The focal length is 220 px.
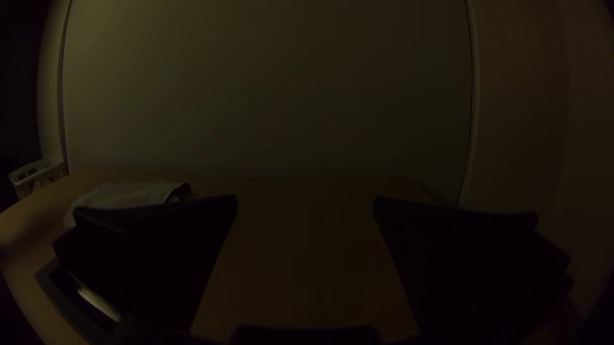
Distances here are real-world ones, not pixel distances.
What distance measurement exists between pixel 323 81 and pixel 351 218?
35.7 cm

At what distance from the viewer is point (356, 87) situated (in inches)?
22.14

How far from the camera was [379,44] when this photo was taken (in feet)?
1.76

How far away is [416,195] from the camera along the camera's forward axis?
0.43 meters

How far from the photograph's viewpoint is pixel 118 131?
595 mm

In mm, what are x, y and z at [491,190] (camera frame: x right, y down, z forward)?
(596, 143, 508)

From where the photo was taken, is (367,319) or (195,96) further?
(195,96)

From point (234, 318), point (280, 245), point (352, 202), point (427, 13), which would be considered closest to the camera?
point (234, 318)

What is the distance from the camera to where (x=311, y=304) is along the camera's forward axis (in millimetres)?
188

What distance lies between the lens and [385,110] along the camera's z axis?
57.4 cm

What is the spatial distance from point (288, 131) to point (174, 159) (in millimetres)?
380

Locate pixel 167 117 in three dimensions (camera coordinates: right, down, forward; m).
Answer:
(-0.431, -0.089, 0.583)

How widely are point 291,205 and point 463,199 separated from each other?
639 millimetres

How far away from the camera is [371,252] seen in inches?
10.57

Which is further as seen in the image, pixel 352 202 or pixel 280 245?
pixel 352 202

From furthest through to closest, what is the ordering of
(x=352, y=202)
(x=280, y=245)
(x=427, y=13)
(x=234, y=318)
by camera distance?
1. (x=427, y=13)
2. (x=352, y=202)
3. (x=280, y=245)
4. (x=234, y=318)

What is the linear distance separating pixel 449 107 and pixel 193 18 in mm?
832

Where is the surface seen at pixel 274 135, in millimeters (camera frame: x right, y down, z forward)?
(-84, -29, 591)

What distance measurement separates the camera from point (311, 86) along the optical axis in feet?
1.85

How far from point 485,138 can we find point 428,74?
292mm

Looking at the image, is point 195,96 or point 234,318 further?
point 195,96

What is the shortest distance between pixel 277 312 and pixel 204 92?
0.57 meters

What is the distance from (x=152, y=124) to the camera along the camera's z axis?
588mm
